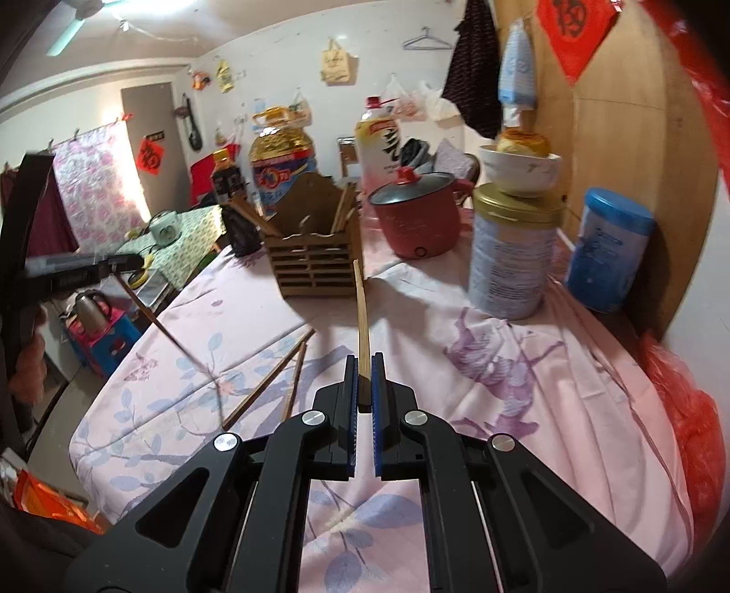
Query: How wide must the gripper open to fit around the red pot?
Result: 6.9 inches
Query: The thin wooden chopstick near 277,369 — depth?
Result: 13.8 inches
